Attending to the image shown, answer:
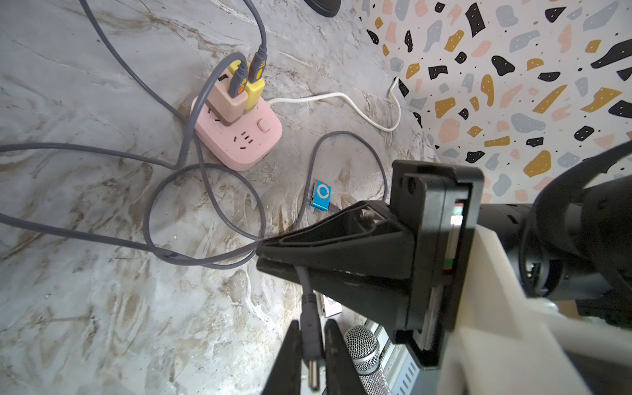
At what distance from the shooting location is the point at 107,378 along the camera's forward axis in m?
0.197

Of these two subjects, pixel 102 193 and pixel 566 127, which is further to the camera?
pixel 566 127

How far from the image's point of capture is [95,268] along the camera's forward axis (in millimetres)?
208

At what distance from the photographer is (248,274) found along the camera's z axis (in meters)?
0.279

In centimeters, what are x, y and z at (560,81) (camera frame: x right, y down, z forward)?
(48.4, -22.6, 43.2)

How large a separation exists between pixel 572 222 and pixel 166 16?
1.483 ft

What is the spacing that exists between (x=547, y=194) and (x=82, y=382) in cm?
35.7

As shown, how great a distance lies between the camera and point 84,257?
8.12 inches

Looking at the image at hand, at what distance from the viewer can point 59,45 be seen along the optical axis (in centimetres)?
23.4

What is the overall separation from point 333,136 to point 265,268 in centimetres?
33.5

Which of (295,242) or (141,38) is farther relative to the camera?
(141,38)

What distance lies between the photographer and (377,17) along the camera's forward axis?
0.570 m

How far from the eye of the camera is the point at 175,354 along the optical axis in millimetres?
225

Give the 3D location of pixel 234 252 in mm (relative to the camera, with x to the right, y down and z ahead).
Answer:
(-96, 55, 276)

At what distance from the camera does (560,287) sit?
0.116 m

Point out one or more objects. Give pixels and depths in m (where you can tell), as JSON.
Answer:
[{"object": "blue music player", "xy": [321, 195], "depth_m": 0.349}, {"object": "pink power strip", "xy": [247, 143], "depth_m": 0.287}, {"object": "grey cable", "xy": [304, 288]}, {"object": "plug", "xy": [312, 342], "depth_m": 0.083}]

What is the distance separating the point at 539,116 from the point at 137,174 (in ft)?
2.390

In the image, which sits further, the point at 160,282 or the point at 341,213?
the point at 160,282
